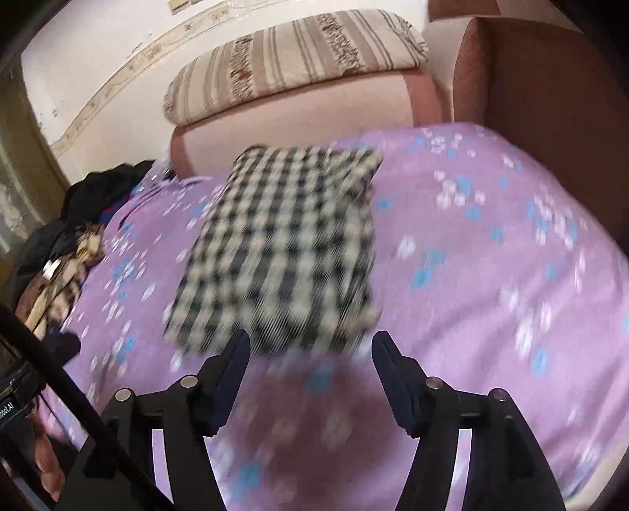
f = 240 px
what depth is the spot at pixel (297, 68) at
(in inches) Use a full sentence.
Answer: The distance from the camera to the spot at pixel (297, 68) is 17.7 in.
Estimate how far from the lens the spot at pixel (433, 340) is. (in inches) Use a full sentence.
Answer: The camera is separated from the spot at pixel (433, 340) by 7.1 in.
Estimate the distance between the camera and the spot at pixel (119, 247). (in inches) Use a full sentence.
Answer: The z-distance from the camera to the spot at pixel (119, 247) is 20.0 in.
